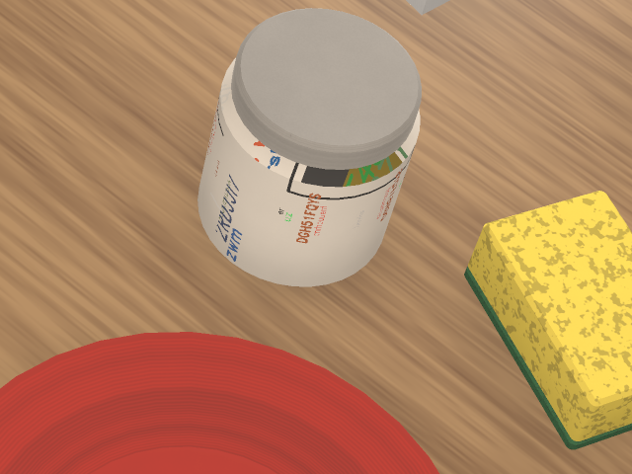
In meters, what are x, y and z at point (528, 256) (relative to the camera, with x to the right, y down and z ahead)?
(0.091, 0.008, 0.872)

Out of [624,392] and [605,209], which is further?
[605,209]

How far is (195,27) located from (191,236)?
4.90 inches

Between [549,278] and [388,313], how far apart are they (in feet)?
0.239

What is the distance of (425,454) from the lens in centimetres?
82.7

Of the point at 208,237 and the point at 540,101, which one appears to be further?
the point at 540,101

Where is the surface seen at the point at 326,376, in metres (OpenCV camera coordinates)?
(0.004, 0.058, 0.841)

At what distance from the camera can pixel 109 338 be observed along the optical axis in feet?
2.801

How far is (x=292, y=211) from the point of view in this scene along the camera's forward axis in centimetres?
83.9

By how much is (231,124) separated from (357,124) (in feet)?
0.174

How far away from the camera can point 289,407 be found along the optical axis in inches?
32.86

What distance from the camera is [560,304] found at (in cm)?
85.9

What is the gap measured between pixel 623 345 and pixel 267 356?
0.149 m

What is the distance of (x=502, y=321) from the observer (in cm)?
88.5

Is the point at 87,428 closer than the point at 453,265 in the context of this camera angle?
Yes

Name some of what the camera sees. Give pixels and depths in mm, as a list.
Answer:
- sponge (564,309): 858 mm

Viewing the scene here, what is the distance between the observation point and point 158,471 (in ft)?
2.674

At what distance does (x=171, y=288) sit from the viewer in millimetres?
874
